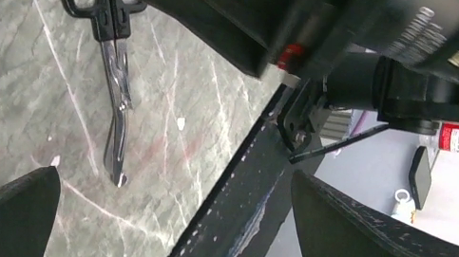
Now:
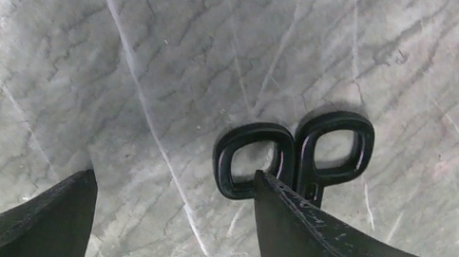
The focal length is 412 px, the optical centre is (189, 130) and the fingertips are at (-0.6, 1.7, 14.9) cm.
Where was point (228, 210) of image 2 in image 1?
[74, 34]
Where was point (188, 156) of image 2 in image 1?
out of view
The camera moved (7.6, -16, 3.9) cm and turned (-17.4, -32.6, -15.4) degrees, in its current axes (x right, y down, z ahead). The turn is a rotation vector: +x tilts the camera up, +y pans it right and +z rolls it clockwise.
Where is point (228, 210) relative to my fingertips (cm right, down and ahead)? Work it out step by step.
In image 1: (74, 34)
Lens distortion: small
Without the rotation = (74, 34) rotated by (17.4, 32.6, 15.4) degrees = (370, -118)
Disparity in y = -118 − 210 = -328 px
Pixels from centre = -118 − 130 = -248 px
Depth = (focal length × move down − pixels from centre × move ahead) ÷ disparity = (412 × (-16) − (-248) × 3.9) ÷ (-328) = (-6592 − (-967.2)) ÷ (-328) = -5624.8 ÷ (-328) = 17.1 cm
Right of the camera = (x − centre x) × depth ÷ focal length = (228 − 189) × 17.1 ÷ 412 = 1.6 cm
Down from the camera = (y − centre y) × depth ÷ focal length = (210 − 130) × 17.1 ÷ 412 = 3.3 cm
From the fingertips = (right, down, depth) − fingertips = (1.6, 3.3, 17.1) − (-0.6, 1.7, 14.9) = (2.2, 1.6, 2.2) cm
If I closed now, would that point be between the fingertips? no
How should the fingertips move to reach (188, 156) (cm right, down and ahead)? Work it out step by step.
In image 1: out of view, so can't triangulate
Depth by eye ≈ 15.4 cm
Right of the camera = (x − centre x) × depth ÷ focal length = (188 − 189) × 15.4 ÷ 412 = 0.0 cm
Down from the camera = (y − centre y) × depth ÷ focal length = (156 − 130) × 15.4 ÷ 412 = 1.0 cm
From the fingertips = (right, down, depth) − fingertips = (0.0, 1.0, 15.4) − (-0.6, 1.7, 14.9) = (0.6, -0.7, 0.5) cm
If I closed now, would that point be between the fingertips? maybe
